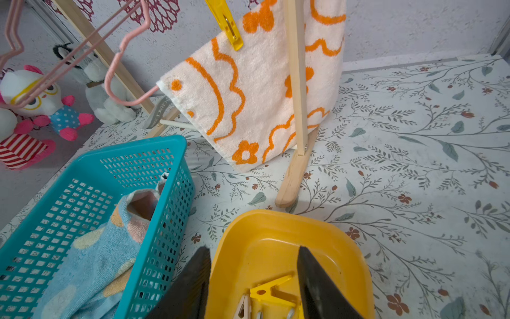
Q1. Should someone behind the camera, looking the same way, grab the teal basket at column 115, row 170 with their left or right hand if they want to reach across their body?
A1. right

Q2. If I poke the teal basket at column 115, row 170 on its right side, will it slide toward the centre of the photo?
A2. no

